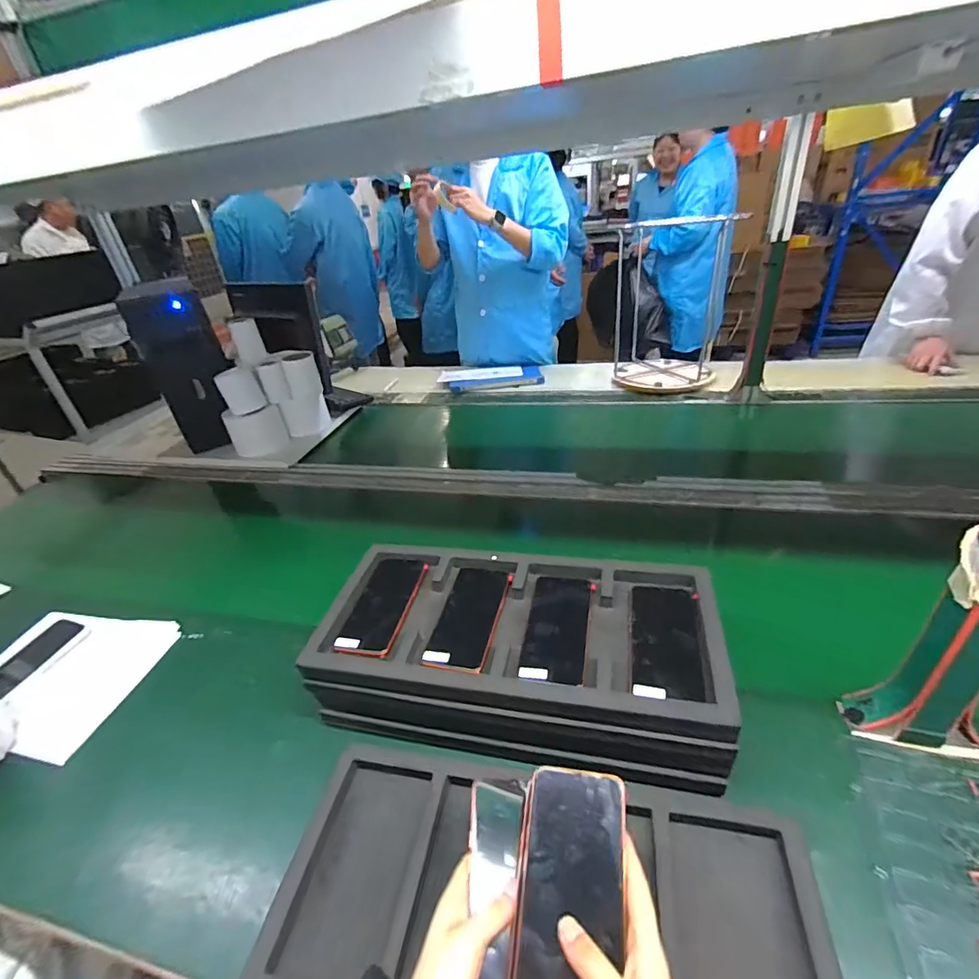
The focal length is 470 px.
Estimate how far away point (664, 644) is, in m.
0.54
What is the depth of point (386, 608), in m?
0.64
